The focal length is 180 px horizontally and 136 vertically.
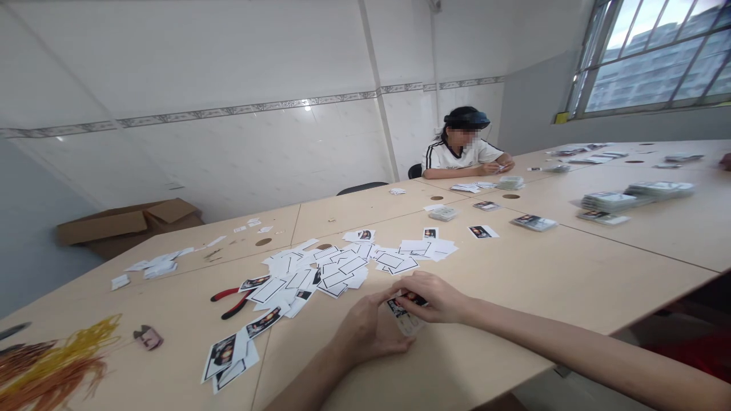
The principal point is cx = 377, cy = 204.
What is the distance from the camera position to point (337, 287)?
1.238ft

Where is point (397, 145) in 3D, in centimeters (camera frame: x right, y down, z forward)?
(23.4, -90.5, 206.7)

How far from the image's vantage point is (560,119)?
1796mm

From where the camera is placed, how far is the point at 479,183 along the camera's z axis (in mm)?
860

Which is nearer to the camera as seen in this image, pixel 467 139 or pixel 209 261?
pixel 209 261

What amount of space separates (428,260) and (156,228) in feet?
7.953

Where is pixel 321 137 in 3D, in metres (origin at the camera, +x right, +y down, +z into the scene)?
(-0.577, -0.927, 1.869)

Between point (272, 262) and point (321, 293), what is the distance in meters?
0.221

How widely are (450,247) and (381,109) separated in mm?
2005

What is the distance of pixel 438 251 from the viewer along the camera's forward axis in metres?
0.436

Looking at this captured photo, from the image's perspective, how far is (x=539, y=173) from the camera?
89.7 centimetres

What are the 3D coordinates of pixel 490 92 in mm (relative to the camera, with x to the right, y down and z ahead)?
(1277, -1677, 2025)

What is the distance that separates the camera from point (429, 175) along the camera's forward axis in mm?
1091

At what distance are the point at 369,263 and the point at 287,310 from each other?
19.6cm

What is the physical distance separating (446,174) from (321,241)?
847mm

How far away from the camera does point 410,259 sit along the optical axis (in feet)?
1.392

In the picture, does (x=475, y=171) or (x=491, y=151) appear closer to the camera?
(x=475, y=171)

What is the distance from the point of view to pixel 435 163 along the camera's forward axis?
1.130m

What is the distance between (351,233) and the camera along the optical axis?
597 mm

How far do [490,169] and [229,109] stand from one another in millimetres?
2115

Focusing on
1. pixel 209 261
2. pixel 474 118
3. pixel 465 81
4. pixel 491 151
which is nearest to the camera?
pixel 209 261

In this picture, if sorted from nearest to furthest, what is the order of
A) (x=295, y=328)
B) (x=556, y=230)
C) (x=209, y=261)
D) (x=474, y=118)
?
(x=295, y=328)
(x=556, y=230)
(x=209, y=261)
(x=474, y=118)

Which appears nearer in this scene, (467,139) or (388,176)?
(467,139)
